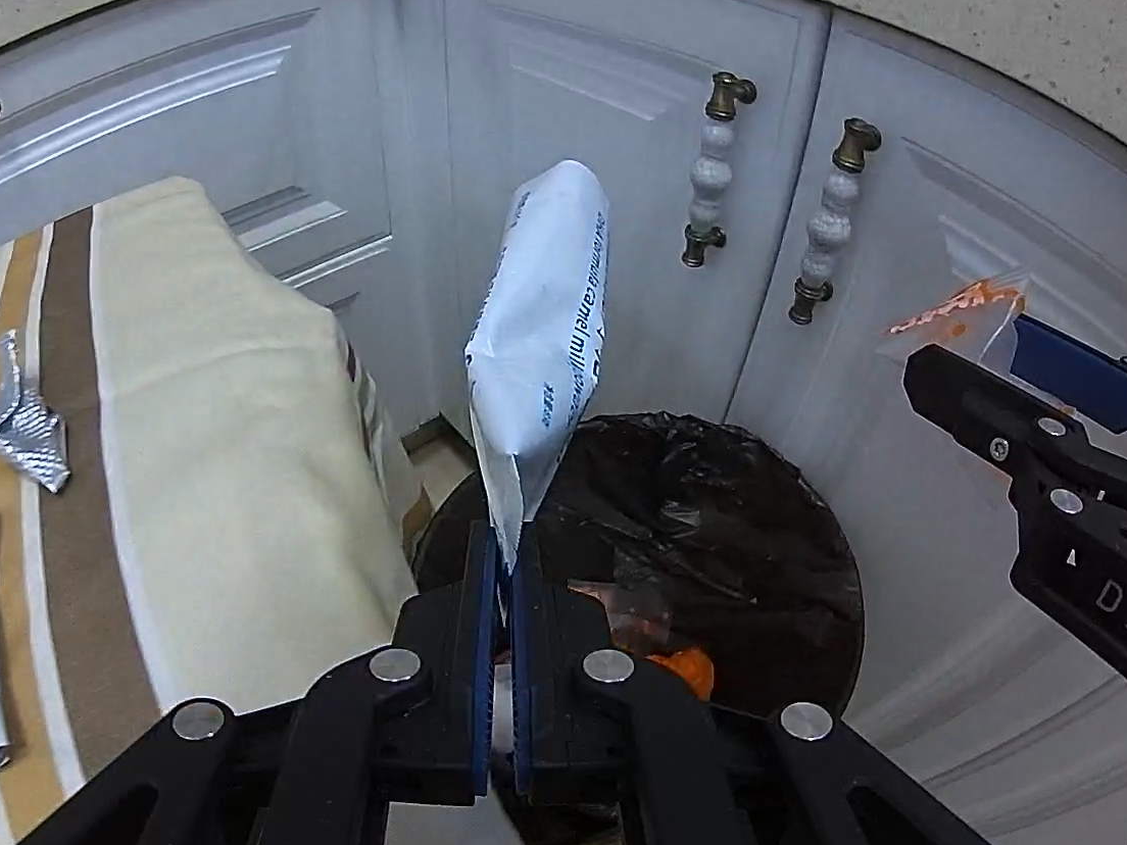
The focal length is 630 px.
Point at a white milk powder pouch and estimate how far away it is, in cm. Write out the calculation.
Pixel: (544, 330)
Opposite edges: (467, 341), (597, 383)
Apparent span = sqrt((597 - 467)^2 + (383 - 341)^2) = 137 px
Real span: about 2.8 cm
Distance from the camera = focal length * real span / apparent span = 630 * 2.8 / 137 = 12.9 cm
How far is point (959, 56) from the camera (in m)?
0.193
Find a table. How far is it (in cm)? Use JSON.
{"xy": [177, 382], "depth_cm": 21.4}
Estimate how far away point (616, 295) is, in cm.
46.7
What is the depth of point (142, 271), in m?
0.271
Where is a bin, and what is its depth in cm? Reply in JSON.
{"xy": [717, 483], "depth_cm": 43.3}
